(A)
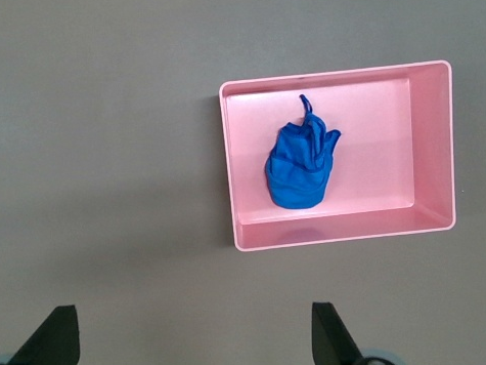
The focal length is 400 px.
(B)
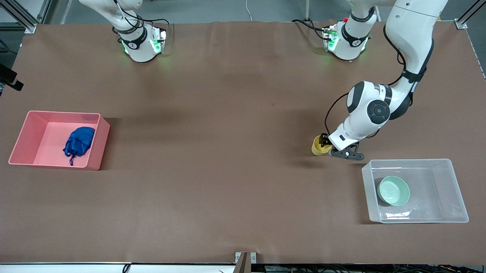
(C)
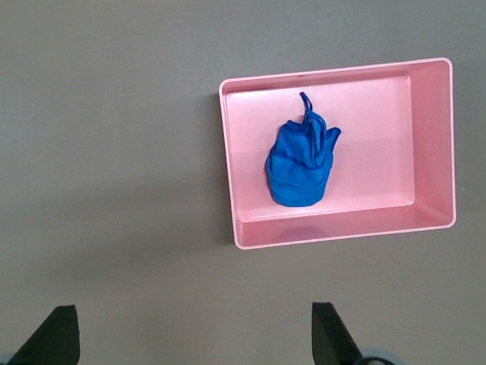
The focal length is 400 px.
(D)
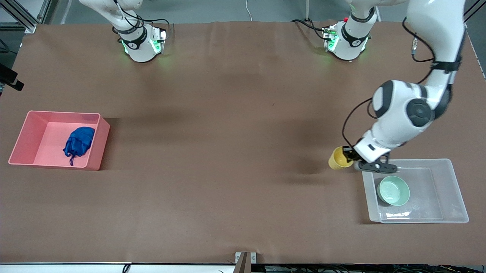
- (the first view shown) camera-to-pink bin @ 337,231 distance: 611 millimeters
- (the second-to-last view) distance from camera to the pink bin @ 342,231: 602 millimeters
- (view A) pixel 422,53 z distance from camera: 636 millimeters
